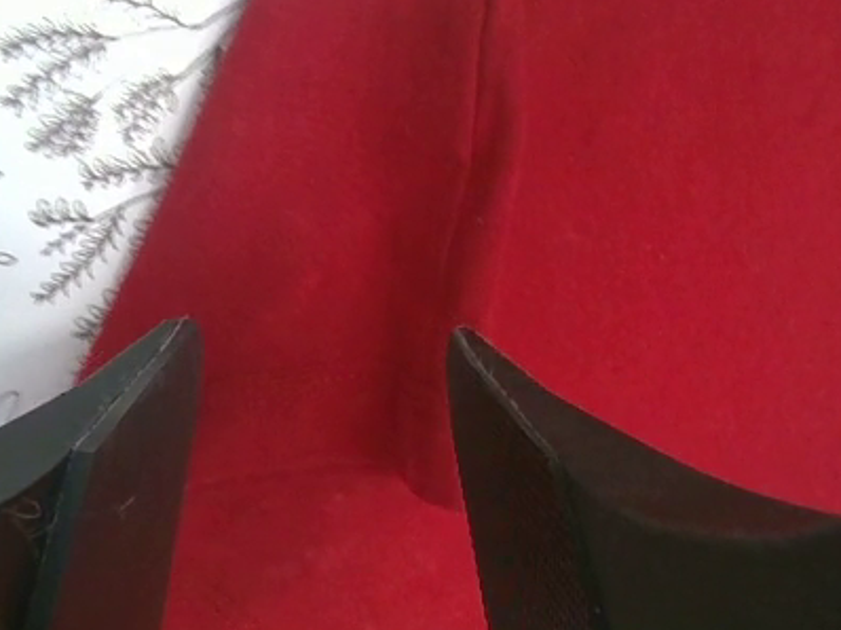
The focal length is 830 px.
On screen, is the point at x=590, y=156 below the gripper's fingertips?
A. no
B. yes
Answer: A
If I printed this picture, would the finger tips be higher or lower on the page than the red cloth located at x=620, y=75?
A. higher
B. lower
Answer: B
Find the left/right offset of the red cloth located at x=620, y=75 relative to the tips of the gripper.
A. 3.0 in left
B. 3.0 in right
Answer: B
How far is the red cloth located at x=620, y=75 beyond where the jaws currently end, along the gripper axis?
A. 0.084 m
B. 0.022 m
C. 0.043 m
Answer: A
